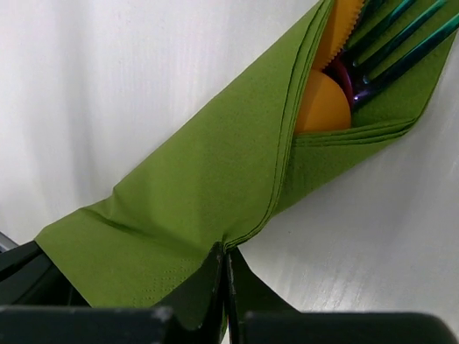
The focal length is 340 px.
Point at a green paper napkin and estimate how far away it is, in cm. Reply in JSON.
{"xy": [233, 168], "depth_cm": 13.2}
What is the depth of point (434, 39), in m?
0.095
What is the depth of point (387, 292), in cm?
13.5
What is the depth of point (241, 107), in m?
0.121
